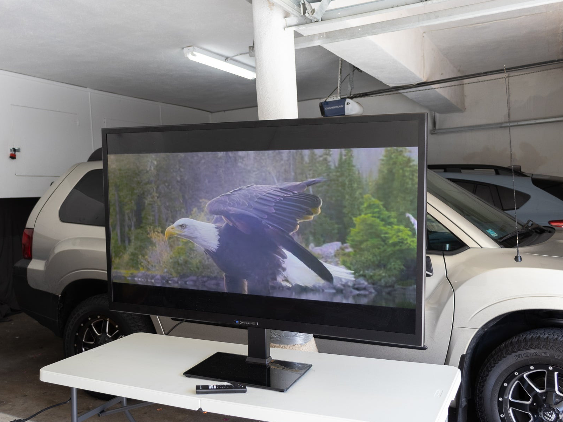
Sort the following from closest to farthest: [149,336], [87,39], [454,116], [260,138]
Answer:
[260,138], [149,336], [87,39], [454,116]

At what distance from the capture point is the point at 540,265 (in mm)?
2659

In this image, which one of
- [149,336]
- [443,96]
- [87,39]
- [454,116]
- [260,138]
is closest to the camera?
[260,138]

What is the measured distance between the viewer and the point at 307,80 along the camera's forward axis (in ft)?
25.6

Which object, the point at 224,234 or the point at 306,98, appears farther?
the point at 306,98

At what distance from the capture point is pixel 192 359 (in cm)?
219

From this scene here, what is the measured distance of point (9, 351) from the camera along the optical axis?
5.17 metres

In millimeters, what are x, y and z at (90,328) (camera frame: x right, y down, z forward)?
(-1426, 877, 3717)

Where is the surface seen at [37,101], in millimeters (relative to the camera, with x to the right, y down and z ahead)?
(-3333, -1492, 6808)

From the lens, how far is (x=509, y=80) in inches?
320

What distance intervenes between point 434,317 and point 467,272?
30 cm

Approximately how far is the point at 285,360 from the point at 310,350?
1.42ft

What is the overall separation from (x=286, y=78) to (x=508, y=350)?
7.07 ft

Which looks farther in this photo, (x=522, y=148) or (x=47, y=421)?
(x=522, y=148)

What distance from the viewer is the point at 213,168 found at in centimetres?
208

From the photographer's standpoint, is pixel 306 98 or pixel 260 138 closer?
pixel 260 138

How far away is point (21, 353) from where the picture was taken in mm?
5071

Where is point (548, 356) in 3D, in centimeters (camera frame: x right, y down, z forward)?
(134, 73, 260)

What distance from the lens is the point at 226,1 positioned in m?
4.44

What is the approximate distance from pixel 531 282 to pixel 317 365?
1274 millimetres

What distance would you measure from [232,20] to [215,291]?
141 inches

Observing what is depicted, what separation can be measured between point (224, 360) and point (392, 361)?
2.32ft

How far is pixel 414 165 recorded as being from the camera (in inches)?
70.5
